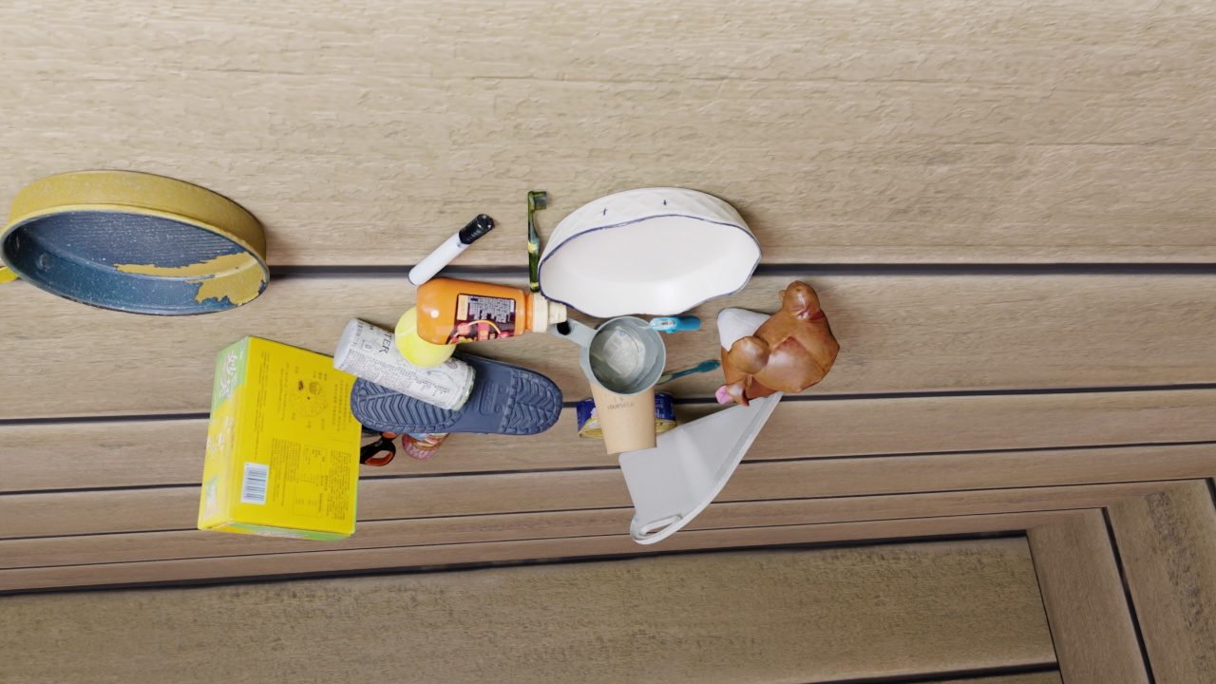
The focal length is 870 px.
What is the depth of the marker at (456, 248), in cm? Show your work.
Edges: (410, 282), (490, 217)
True size across the line of sight ≈ 9.5 cm
Apparent size = √((490 - 410)² + (282 - 217)²) = 103 px
Depth = focal length × true size / apparent size = 870 × 9.5 / 103 = 80.2 cm
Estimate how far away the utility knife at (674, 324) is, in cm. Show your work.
Edges: (648, 325), (700, 323)
True size across the line of sight ≈ 5.4 cm
Apparent size = √((700 - 648)² + (325 - 323)²) = 52 px
Depth = focal length × true size / apparent size = 870 × 5.4 / 52 = 90.3 cm
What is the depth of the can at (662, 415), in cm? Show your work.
Edges: (576, 421), (674, 411)
True size across the line of sight ≈ 14.6 cm
Apparent size = √((674 - 576)² + (421 - 411)²) = 99 px
Depth = focal length × true size / apparent size = 870 × 14.6 / 99 = 128.3 cm
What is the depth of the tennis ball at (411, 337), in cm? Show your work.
Edges: (399, 318), (444, 362)
True size across the line of sight ≈ 6.6 cm
Apparent size = √((444 - 399)² + (362 - 318)²) = 63 px
Depth = focal length × true size / apparent size = 870 × 6.6 / 63 = 91.1 cm
